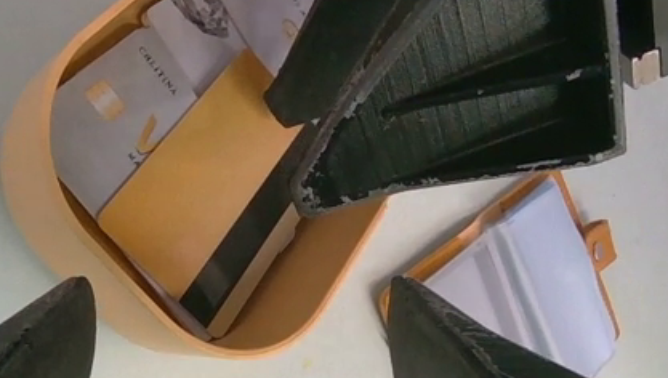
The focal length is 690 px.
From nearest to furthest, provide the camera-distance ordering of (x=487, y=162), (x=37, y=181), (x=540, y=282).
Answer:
(x=37, y=181) → (x=487, y=162) → (x=540, y=282)

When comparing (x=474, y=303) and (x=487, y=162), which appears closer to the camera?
(x=487, y=162)

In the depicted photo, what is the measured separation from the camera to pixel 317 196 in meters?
0.18

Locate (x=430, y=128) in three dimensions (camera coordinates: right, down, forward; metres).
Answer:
(0.023, -0.015, 0.177)

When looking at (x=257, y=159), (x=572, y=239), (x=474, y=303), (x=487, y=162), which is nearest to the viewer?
(x=487, y=162)

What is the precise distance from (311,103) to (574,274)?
19.3 cm

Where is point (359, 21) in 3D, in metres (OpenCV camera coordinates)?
(0.007, -0.051, 0.215)

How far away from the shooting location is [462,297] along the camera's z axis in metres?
0.30

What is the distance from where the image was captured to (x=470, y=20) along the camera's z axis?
0.16 metres

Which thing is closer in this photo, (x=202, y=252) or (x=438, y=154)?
(x=438, y=154)

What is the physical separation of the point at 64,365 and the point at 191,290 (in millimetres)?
87

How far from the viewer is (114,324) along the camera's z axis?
189mm

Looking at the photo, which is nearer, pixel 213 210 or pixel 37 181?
pixel 37 181

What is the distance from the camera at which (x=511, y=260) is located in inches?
12.78

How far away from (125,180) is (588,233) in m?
0.26

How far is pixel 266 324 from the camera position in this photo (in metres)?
0.20

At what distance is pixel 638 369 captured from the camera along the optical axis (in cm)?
40.8

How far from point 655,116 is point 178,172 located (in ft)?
1.25

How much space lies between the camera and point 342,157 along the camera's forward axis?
7.06 inches

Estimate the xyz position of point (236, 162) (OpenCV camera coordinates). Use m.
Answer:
(-0.032, -0.009, 0.223)

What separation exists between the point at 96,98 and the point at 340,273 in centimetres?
8.8

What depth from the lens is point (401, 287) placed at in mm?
139
